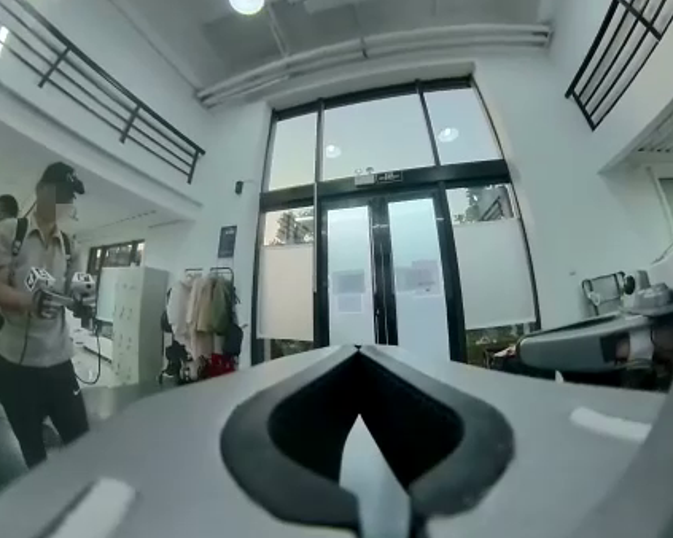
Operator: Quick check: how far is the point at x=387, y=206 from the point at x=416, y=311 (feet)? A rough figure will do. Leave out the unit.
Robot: 4
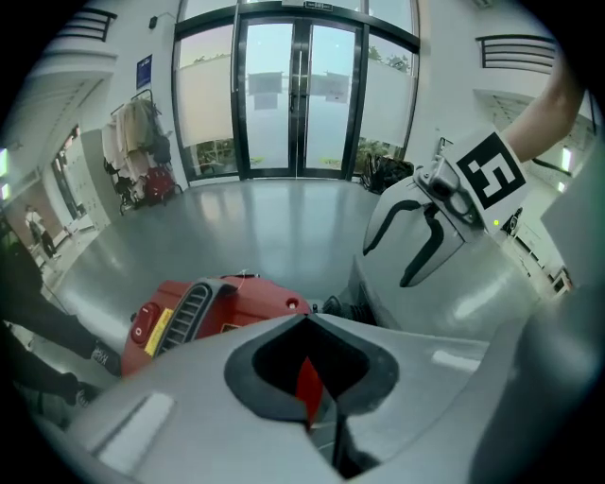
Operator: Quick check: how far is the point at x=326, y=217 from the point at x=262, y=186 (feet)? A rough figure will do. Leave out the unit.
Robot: 3
